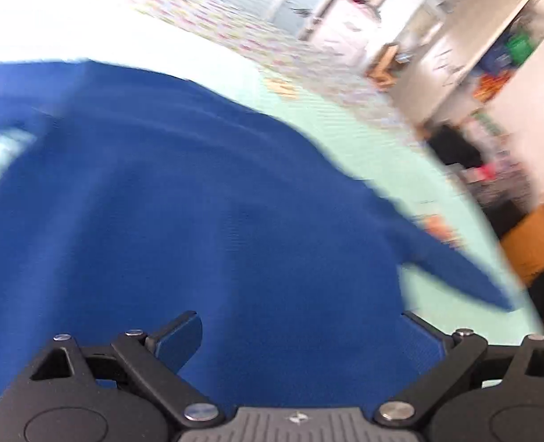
Q: Is the point at <284, 179> more in the foreground than the point at <393, 34>?
A: Yes
Q: Estimate the camera's range to the point at <401, 191>. Tell me briefly.
A: Estimated at 0.57m.
Q: the point at <316, 368> vs the point at <493, 98>, which is further away
Tell me briefly.
A: The point at <493, 98> is deeper.
Q: I'd like the distance from the camera to the point at <511, 183>. Tell me briefly.
A: That's 1.41m.
Q: 1m: is the point at <321, 40> farther than that from the camera?
A: Yes
